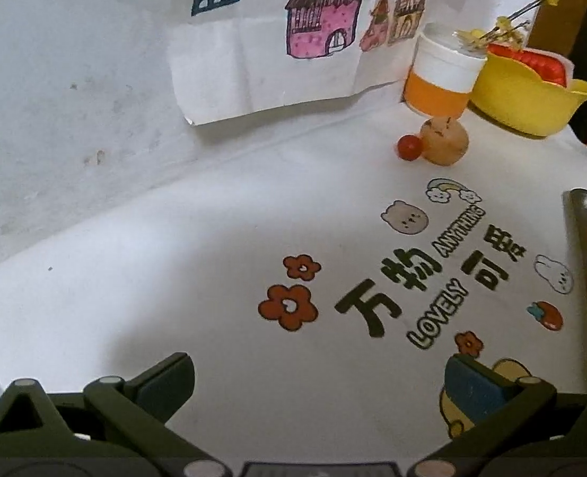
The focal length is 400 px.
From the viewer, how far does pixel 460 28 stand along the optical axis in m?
0.473

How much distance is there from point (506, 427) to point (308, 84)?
0.299 metres

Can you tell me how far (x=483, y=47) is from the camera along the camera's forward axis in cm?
38.7

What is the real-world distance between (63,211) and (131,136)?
0.065m

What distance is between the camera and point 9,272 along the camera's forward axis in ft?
0.630

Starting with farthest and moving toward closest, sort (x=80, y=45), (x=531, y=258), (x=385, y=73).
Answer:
(x=385, y=73), (x=531, y=258), (x=80, y=45)

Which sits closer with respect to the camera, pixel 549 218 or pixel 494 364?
pixel 494 364

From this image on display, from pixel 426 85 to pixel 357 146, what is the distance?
14.8 centimetres

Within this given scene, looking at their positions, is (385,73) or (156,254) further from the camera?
(385,73)

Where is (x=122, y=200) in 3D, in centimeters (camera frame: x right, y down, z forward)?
(-11.7, -2.7, 25.0)

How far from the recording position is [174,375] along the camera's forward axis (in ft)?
0.385

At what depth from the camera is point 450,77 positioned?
1.298 feet

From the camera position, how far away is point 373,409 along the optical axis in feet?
0.561

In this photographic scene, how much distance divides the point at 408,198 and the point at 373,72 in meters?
0.155

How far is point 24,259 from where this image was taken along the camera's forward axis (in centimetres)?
20.1

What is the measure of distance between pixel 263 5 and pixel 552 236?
310 millimetres

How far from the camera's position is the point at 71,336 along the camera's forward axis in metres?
0.173

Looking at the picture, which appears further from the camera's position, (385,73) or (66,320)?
(385,73)

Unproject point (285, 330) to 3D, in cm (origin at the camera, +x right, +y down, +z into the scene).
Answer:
(-0.5, 4.7, 19.8)

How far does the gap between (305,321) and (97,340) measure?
0.358 ft

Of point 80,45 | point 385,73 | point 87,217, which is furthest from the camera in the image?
point 385,73

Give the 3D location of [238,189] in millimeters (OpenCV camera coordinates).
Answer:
(-39, -35, 278)

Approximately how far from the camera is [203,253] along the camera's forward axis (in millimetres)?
229
